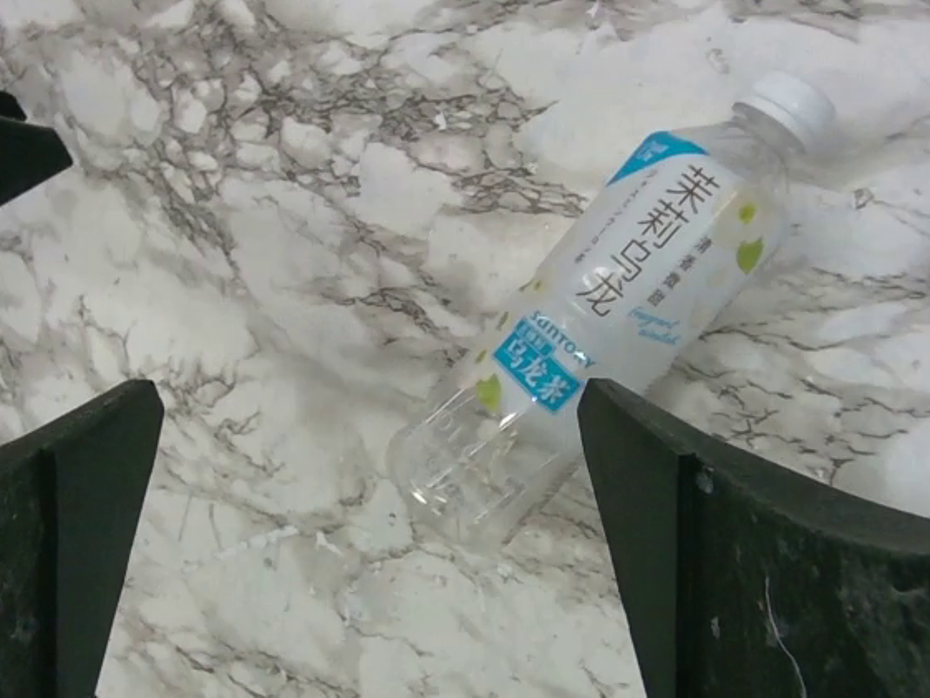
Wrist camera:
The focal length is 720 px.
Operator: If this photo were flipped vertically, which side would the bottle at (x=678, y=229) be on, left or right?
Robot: Right.
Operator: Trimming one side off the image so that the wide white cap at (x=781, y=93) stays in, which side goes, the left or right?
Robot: Left.
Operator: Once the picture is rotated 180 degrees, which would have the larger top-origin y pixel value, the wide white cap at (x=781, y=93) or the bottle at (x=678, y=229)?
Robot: The wide white cap.
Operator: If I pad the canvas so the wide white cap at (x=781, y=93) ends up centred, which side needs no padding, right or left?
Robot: Left.
